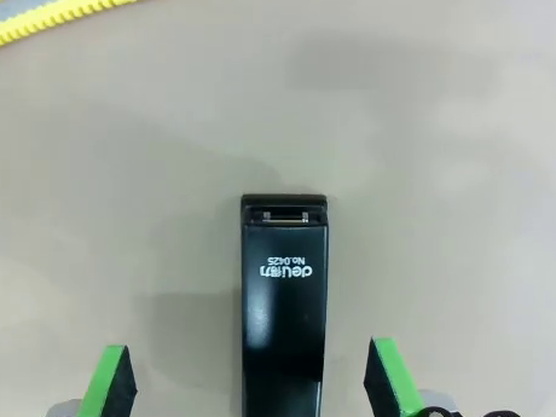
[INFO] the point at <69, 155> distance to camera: 16 centimetres
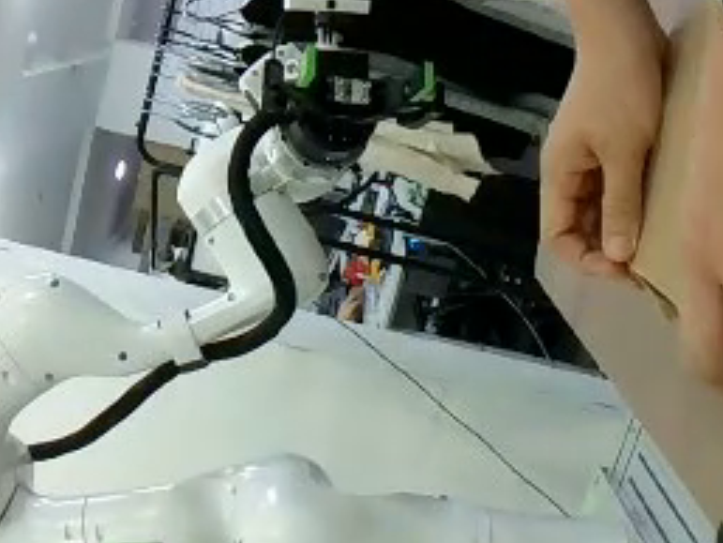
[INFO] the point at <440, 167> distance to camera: 211 centimetres
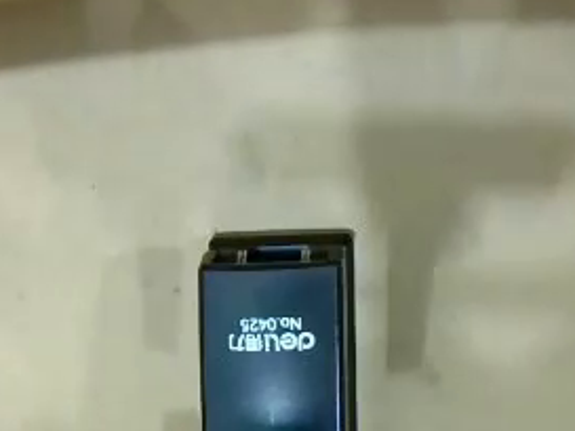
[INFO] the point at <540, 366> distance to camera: 18 centimetres
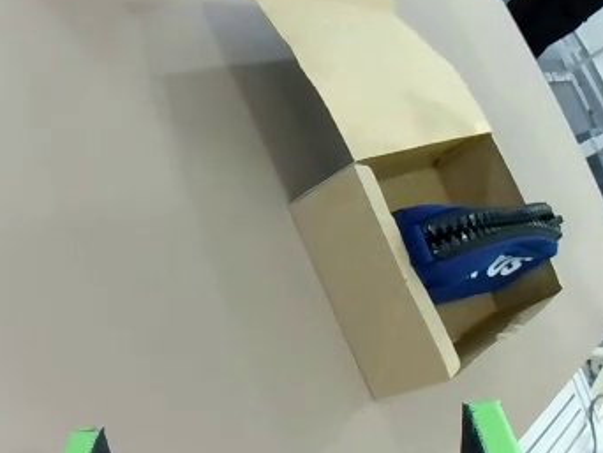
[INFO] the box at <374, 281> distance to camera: 50 centimetres
